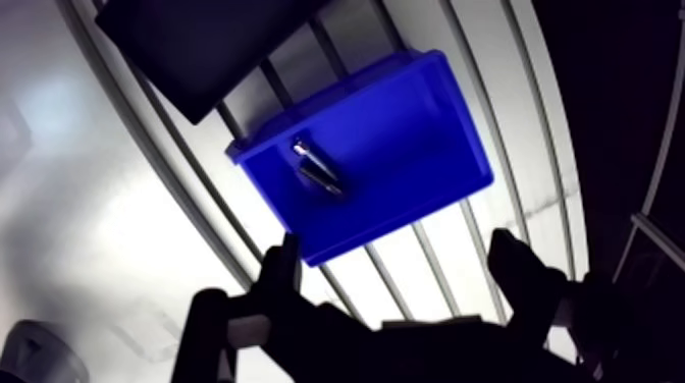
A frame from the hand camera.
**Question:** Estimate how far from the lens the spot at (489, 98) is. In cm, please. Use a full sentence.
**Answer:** Looking through the camera, the spot at (489, 98) is about 30.5 cm away.

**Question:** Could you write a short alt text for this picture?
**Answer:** A robot gripper is held over a blue tray with a couple of small shiny objects in it.

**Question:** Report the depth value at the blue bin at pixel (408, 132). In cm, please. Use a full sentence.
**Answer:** The blue bin at pixel (408, 132) appears at a camera distance of 31.8 cm.

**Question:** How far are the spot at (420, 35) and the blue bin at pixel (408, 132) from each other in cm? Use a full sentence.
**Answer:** A string stretched from the spot at (420, 35) to the blue bin at pixel (408, 132) would measure 8.2 cm.

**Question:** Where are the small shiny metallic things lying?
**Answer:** Inside the blue tray

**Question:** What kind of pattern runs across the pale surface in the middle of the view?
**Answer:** Dark parallel stripes

